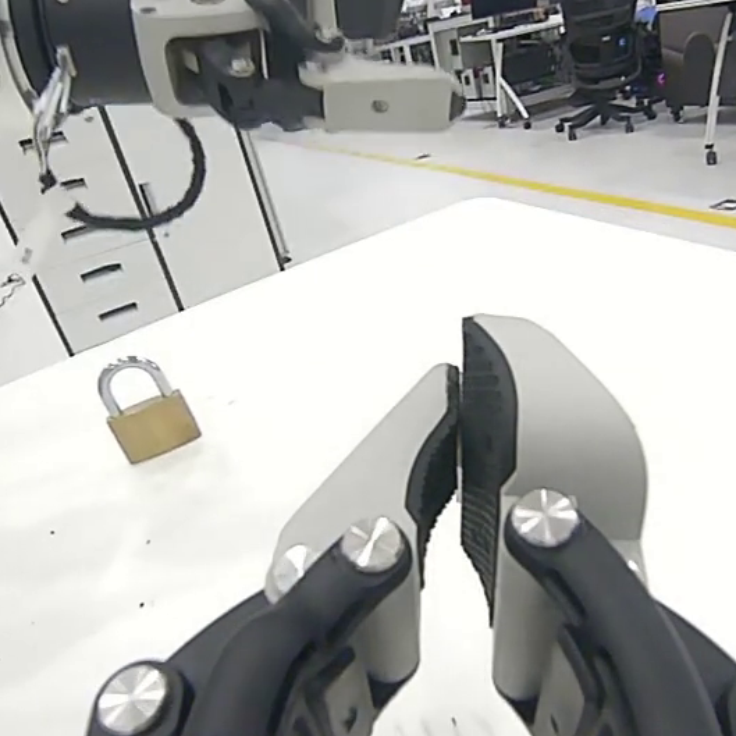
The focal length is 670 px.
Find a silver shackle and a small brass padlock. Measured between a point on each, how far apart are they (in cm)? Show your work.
Silver shackle: at (135, 362), depth ≈ 39.9 cm
Small brass padlock: at (148, 427), depth ≈ 39.7 cm
Difference in the image plane ≈ 4.0 cm
Depth difference = 39.9 - 39.7 = 0.2 cm
Distance = √(difference in the image plane² + depth difference²) = √(4.0² + 0.2²) = 4.0 cm
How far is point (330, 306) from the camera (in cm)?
55.2
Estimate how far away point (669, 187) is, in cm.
299.5
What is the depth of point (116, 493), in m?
0.38
